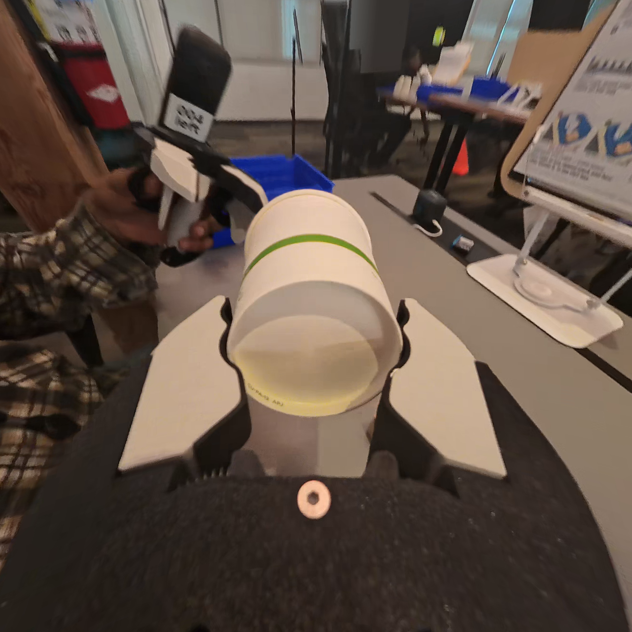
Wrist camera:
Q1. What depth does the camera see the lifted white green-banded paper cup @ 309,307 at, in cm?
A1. 8.3 centimetres

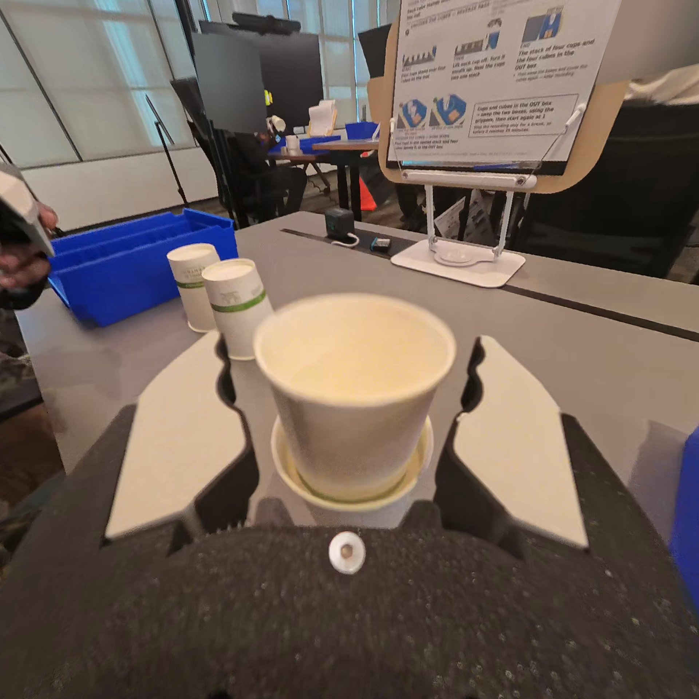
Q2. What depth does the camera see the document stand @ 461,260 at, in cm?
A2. 57.1 centimetres

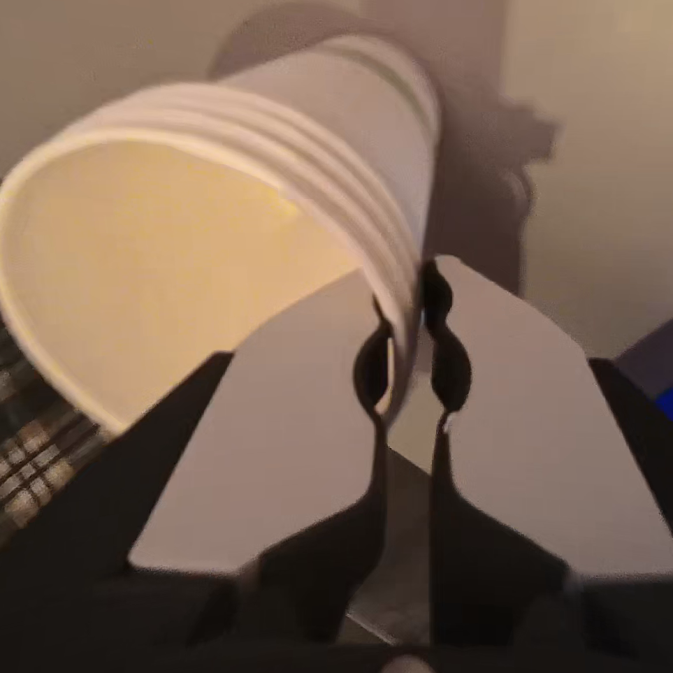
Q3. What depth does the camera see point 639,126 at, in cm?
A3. 18.7 centimetres

